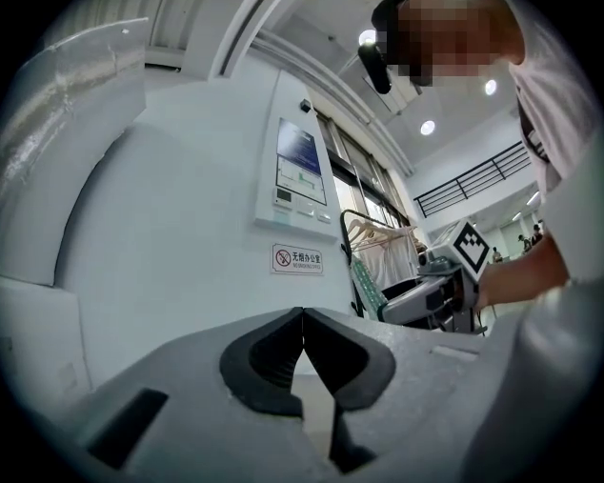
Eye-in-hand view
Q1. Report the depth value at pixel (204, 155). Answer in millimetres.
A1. Approx. 458mm.

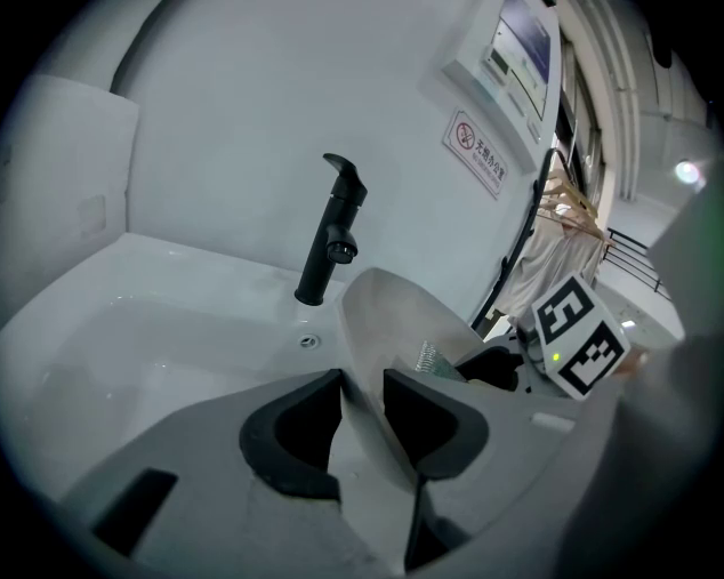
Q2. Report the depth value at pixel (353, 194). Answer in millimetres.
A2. Approx. 188mm.

